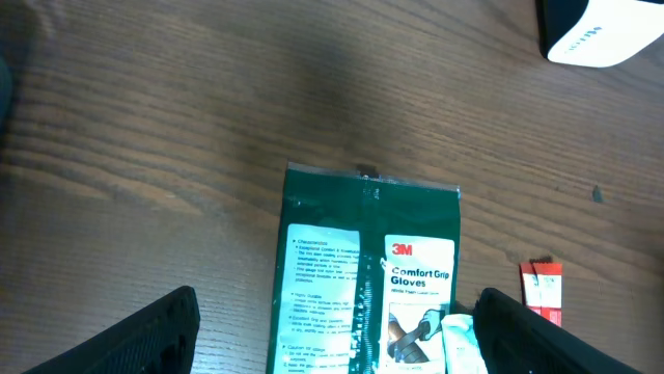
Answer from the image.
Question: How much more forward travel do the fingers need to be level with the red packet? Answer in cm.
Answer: 14.5cm

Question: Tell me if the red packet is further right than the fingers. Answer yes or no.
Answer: yes

